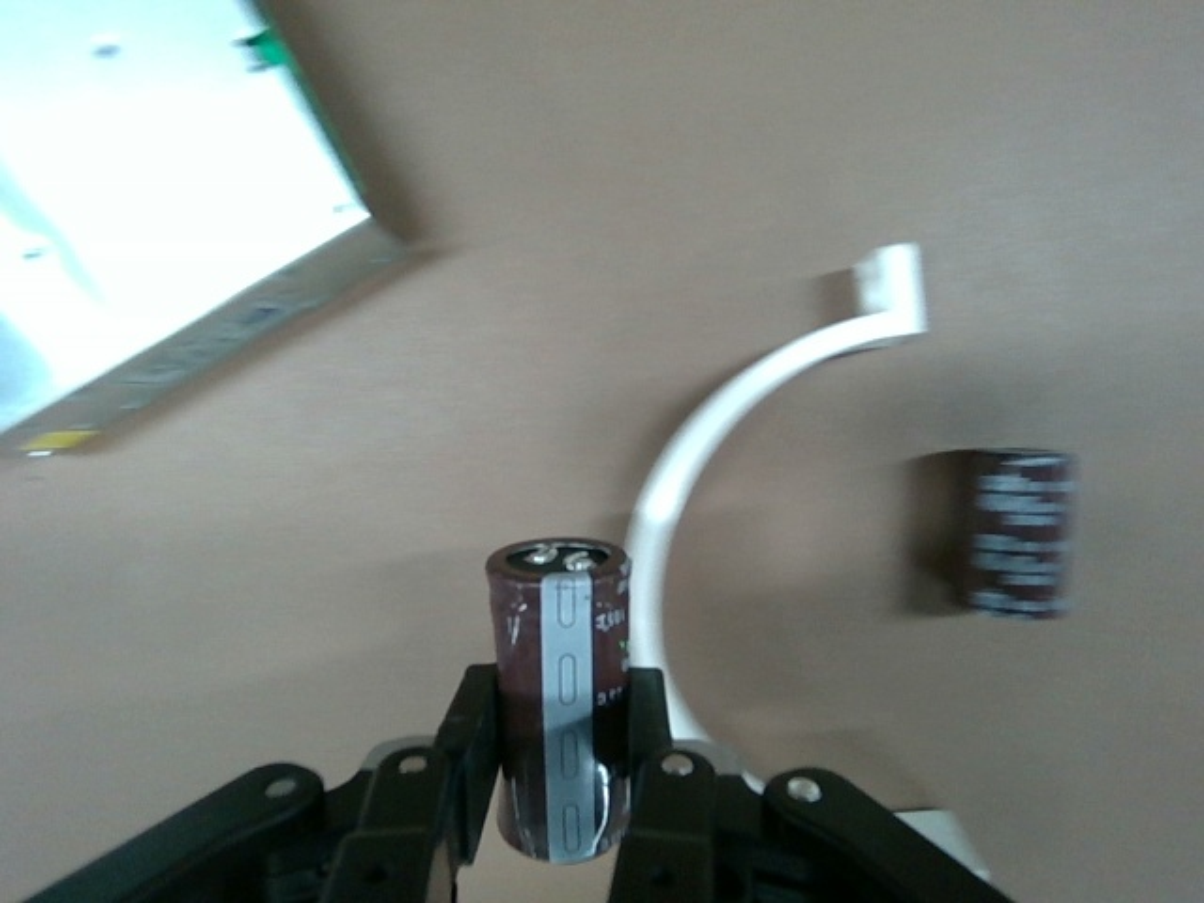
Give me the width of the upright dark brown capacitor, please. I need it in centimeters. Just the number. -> 2.5
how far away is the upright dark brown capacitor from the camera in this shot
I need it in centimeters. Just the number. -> 14.1
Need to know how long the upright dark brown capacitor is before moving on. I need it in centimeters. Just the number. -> 6.5
